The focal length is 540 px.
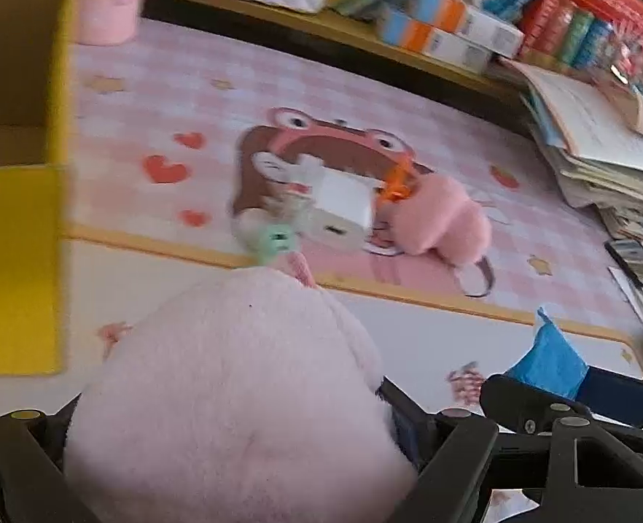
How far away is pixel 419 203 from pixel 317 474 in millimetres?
311

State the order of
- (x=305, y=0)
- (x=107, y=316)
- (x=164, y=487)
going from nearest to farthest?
(x=164, y=487)
(x=107, y=316)
(x=305, y=0)

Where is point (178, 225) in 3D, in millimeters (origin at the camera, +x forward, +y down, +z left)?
(334, -23, 89)

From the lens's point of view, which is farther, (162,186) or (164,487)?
(162,186)

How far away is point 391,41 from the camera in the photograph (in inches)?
25.16

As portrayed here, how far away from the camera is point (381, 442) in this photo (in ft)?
0.325

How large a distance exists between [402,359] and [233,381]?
9.38 inches

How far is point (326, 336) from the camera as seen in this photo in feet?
0.363

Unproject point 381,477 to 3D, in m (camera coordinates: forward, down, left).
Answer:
(0.093, 0.039, -0.012)

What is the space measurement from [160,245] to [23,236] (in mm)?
150

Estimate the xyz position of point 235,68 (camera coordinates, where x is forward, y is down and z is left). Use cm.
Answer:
(52.8, -19.7, 8.4)

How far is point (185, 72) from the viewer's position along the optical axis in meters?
0.490

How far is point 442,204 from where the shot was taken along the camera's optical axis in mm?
381

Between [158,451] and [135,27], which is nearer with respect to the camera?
[158,451]

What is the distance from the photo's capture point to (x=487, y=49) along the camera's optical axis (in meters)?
0.656

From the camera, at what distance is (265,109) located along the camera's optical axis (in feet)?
1.591

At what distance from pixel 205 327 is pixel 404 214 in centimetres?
30.0

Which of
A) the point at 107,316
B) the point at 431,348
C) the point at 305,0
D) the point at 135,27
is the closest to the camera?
the point at 107,316

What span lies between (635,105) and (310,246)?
44.4 centimetres

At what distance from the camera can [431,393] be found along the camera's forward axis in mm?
311

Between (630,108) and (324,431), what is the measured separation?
2.023ft

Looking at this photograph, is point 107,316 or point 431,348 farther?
point 431,348

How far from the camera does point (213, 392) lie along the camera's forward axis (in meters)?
0.094
